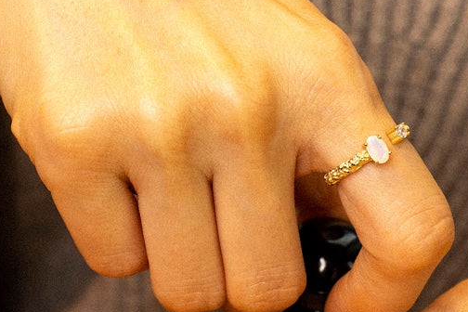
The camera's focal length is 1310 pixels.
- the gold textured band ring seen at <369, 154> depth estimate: 263 millimeters
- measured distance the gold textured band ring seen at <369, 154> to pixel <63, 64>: 63 millimeters
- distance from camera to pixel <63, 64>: 258 millimeters
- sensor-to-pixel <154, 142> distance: 253 millimeters
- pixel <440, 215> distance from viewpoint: 267 millimeters
